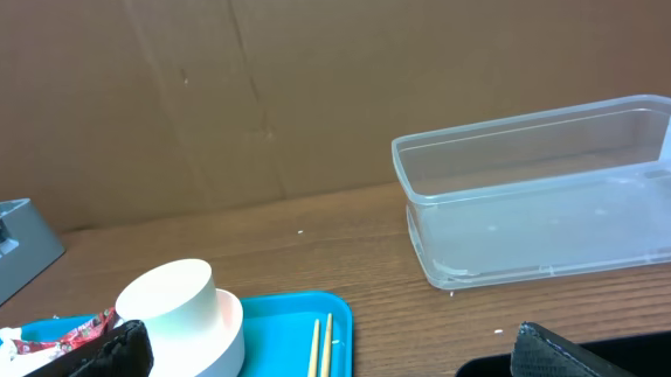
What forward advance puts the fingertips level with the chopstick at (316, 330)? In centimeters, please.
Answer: Approximately 19.9 centimeters
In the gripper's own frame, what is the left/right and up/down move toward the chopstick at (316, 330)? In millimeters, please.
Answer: Left by 14 millimeters, then down by 183 millimeters
